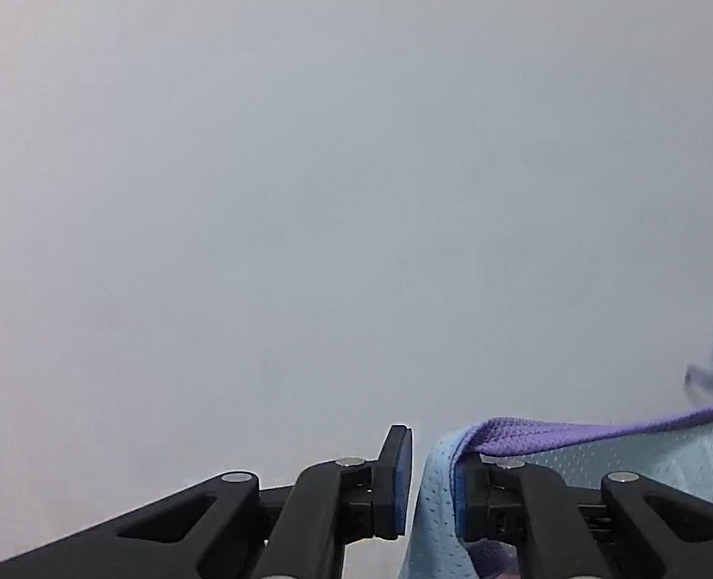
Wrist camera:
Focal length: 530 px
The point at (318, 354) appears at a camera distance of 22.8 inches.
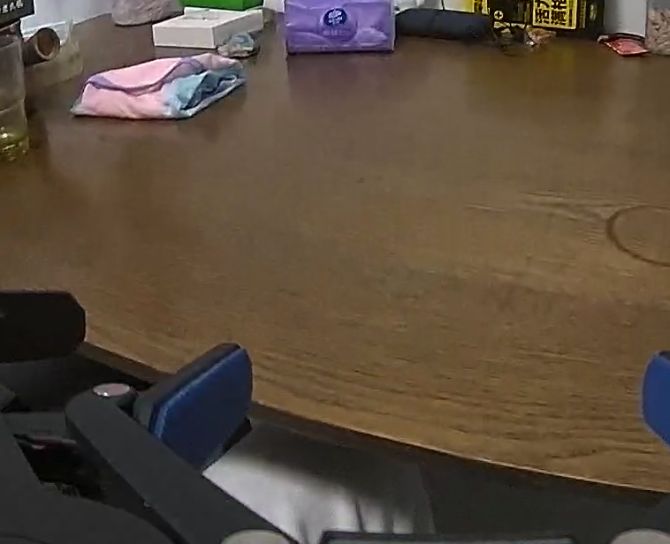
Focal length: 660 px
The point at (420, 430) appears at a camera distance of 11.8 inches.
